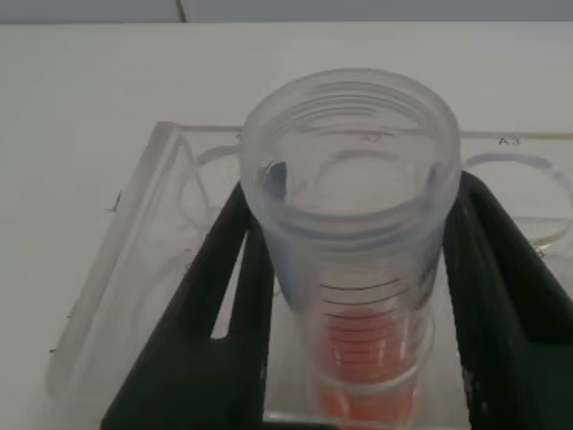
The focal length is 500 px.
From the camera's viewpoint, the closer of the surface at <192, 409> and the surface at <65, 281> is the surface at <192, 409>.
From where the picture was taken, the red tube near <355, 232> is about 3.5 inches away.
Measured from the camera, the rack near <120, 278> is 8.2 inches away.
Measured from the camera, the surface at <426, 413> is 6.2 inches away.
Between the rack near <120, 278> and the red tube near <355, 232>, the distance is 5.7 inches.
